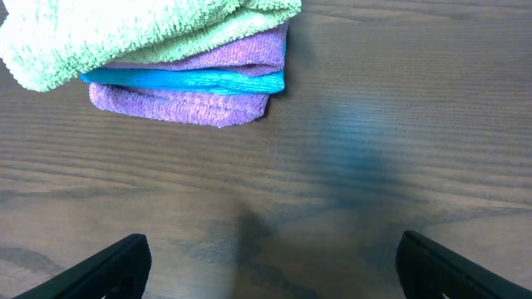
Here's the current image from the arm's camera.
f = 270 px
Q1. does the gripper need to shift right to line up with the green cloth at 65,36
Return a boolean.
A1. false

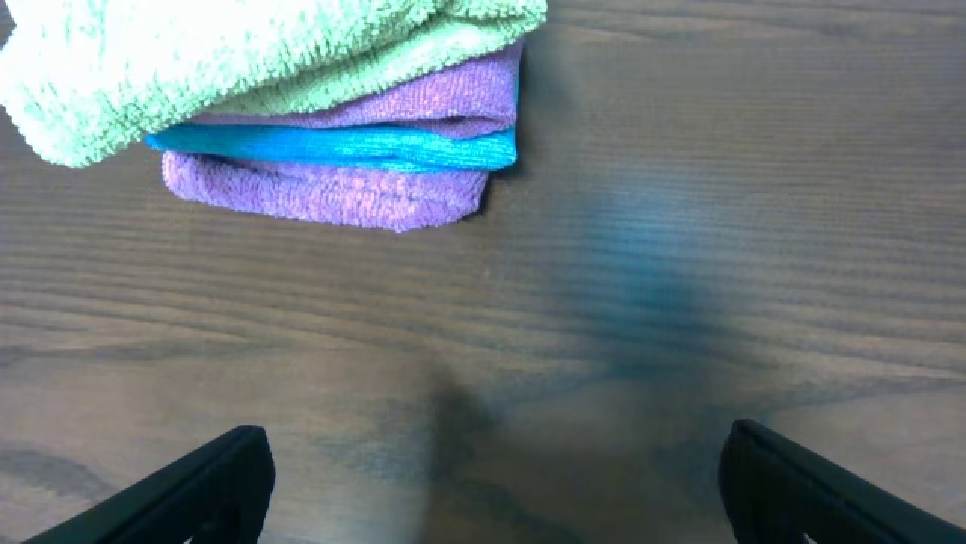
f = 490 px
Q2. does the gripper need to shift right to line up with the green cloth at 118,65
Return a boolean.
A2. false

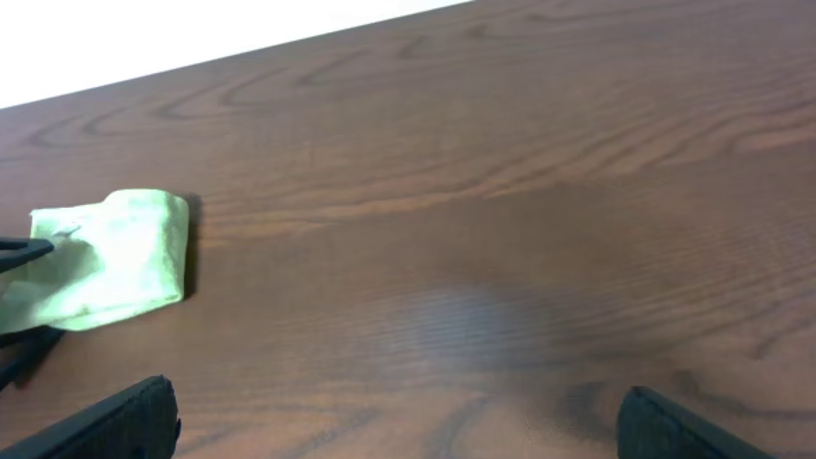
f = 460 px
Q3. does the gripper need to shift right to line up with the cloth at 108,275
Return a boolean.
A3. false

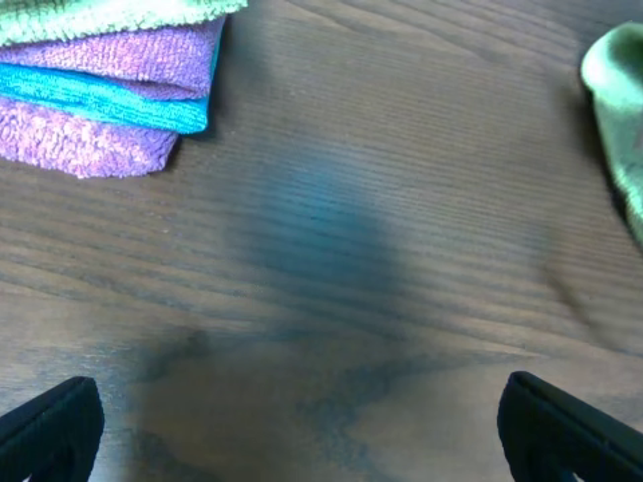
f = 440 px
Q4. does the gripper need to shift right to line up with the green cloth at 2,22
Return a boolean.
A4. false

